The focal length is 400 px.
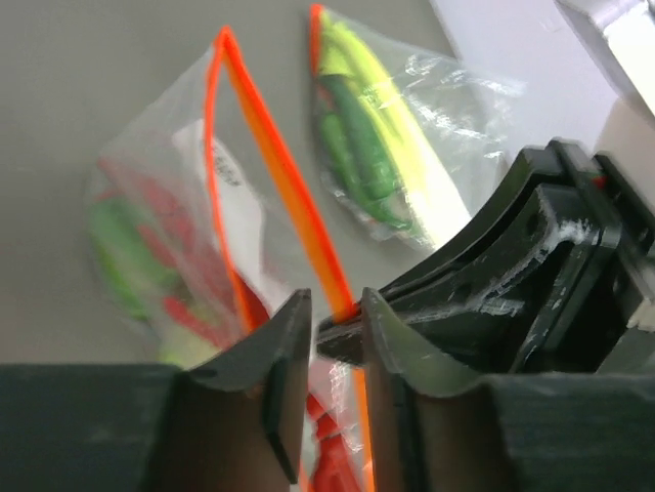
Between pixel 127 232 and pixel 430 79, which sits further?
pixel 430 79

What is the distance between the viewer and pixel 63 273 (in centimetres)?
29.9

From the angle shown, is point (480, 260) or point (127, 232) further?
point (127, 232)

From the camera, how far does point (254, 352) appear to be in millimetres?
88

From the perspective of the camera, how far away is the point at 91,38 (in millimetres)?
338

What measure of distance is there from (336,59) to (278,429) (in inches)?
17.02

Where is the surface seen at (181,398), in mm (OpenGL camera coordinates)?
(-15, -15, -40)

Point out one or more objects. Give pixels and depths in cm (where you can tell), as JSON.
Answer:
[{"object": "pale green cabbage", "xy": [118, 246], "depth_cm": 32.0}, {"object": "bag", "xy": [174, 226]}]

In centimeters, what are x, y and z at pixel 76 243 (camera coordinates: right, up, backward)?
(-19.9, 0.3, -30.7)

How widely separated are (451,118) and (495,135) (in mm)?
63

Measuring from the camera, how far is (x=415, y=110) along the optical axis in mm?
436

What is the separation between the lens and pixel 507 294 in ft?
0.415

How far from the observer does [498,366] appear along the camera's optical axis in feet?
0.481

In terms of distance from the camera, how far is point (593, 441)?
1.19 inches

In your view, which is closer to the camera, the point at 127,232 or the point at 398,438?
the point at 398,438

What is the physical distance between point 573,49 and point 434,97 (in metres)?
0.294

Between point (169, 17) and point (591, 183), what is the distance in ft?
1.325

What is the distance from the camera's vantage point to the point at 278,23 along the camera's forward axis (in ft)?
1.478
